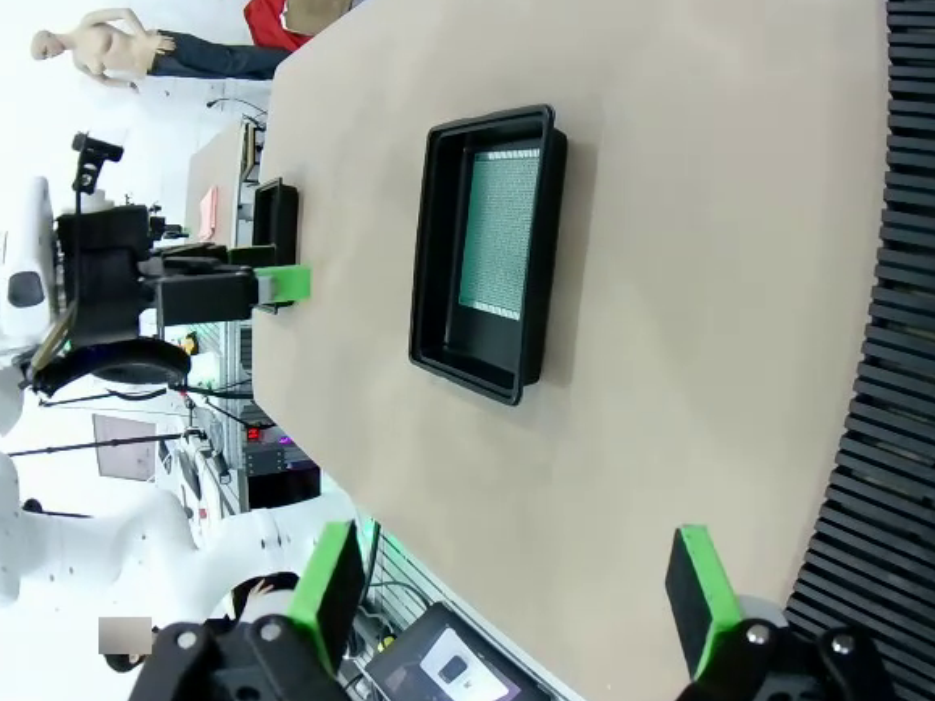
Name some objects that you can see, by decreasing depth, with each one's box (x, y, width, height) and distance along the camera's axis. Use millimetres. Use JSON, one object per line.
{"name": "mannequin", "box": [31, 8, 260, 84], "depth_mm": 2091}
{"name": "black plastic tray", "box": [252, 178, 47, 87], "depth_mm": 717}
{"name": "black plastic tray", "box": [409, 105, 158, 300], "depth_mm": 414}
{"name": "green perforated sheet", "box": [459, 149, 80, 171], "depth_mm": 414}

